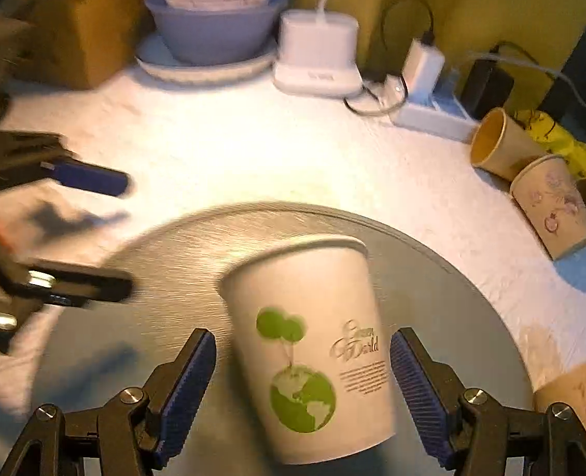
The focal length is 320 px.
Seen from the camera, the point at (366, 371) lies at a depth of 10.7 cm.
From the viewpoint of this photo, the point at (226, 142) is 25.9 cm away.
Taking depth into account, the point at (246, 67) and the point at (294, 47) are 6.1 cm apart.
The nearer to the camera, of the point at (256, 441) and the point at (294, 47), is the point at (256, 441).
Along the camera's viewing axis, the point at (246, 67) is 30.6 cm out.
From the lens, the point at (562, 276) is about 21.6 cm away.
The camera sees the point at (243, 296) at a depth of 11.6 cm.
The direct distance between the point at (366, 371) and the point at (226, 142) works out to 21.6 cm.
